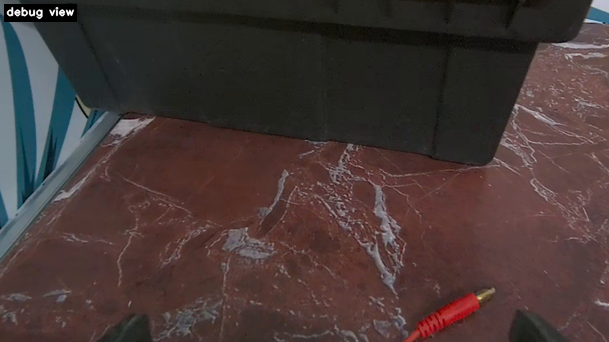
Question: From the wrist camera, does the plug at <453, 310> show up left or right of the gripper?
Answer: right

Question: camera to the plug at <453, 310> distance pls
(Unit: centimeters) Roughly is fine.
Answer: 18

